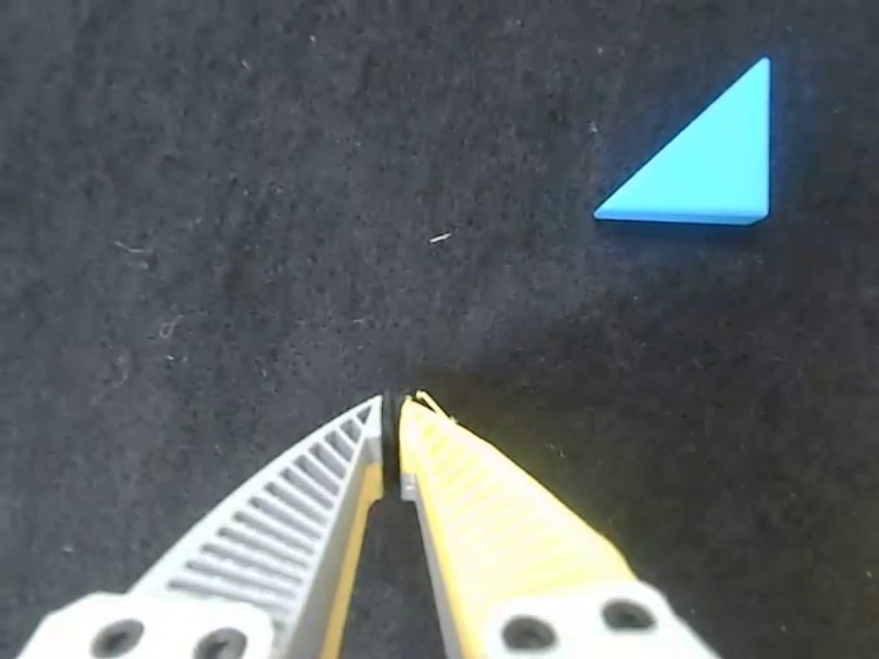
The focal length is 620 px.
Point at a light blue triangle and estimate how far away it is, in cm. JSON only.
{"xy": [701, 158], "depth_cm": 12.7}
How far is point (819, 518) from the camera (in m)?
0.137
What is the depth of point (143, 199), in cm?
13.4
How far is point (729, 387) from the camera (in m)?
0.136
